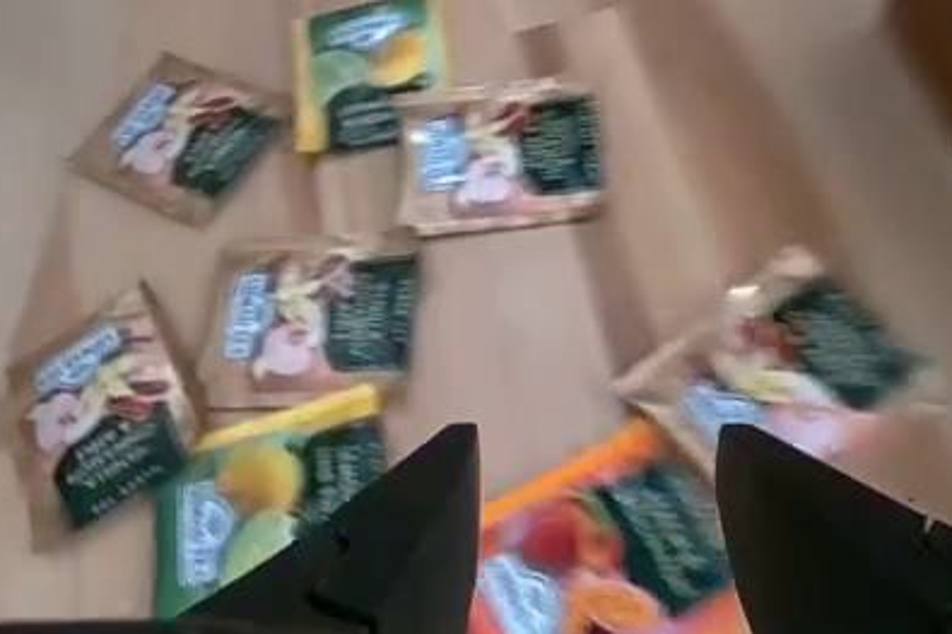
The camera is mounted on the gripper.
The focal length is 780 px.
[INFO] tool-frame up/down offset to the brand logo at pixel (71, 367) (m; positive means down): 0.055
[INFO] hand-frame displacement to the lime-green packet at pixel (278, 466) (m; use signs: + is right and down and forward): (-0.091, 0.072, 0.114)
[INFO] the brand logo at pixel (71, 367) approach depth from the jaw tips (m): 0.150
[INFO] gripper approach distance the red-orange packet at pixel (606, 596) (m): 0.077
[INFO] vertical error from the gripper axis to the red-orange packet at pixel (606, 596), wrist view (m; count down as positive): 0.091
